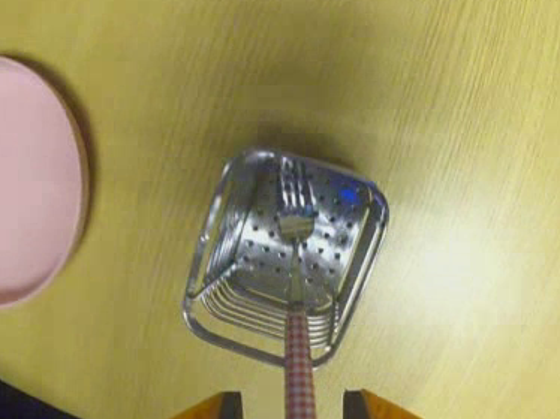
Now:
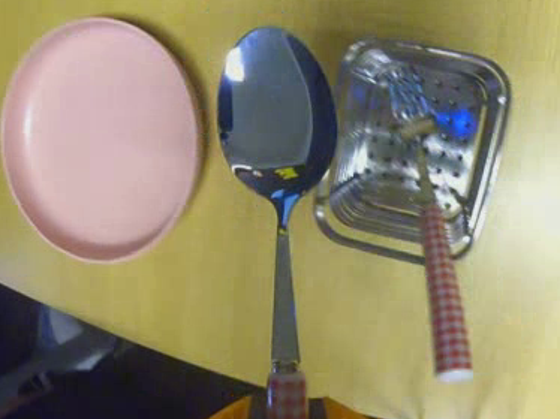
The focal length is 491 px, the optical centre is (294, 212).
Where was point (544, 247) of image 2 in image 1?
[411, 338]
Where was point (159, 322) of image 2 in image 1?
[31, 370]
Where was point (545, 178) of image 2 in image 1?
[420, 274]
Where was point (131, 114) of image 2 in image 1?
[20, 161]
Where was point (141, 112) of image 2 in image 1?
[30, 162]
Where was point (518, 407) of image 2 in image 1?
out of view
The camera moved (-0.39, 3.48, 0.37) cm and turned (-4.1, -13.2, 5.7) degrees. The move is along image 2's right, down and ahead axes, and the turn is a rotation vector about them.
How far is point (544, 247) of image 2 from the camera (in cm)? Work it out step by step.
Same point in image 1: (411, 338)
Lens distortion: too large to triangulate
Estimated depth ≈ 27.0 cm
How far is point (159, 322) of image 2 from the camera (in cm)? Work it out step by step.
Same point in image 1: (31, 370)
Lens distortion: too large to triangulate
Estimated depth ≈ 38.9 cm
